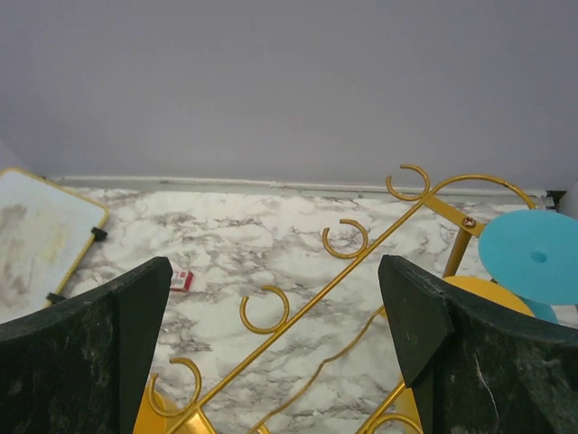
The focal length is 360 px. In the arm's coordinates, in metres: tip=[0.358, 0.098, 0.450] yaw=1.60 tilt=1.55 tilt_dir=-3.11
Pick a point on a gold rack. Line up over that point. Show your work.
Gold rack: at (470, 231)
Where the gripper would land: (332, 426)
Gap right in the picture ≈ 0.127 m
Gap up in the picture ≈ 0.074 m
Picture right, in the arm's axes = (cos(yaw), sin(yaw)) = (cos(1.60), sin(1.60)) = (-0.029, 1.000)
Picture up, in the arm's axes = (-sin(yaw), cos(yaw)) = (-1.000, -0.029)
Move = gap right × picture right + gap up × picture up = 0.127 × (-0.029, 1.000) + 0.074 × (-1.000, -0.029) = (-0.078, 0.125) m
New position = tip + move = (0.358, 0.098) + (-0.078, 0.125) = (0.280, 0.223) m
Distance to move = √((-0.078)² + 0.125²) = 0.147 m
Lined up before the move (within 0.02 m)? 0.147 ≥ 0.02, so no
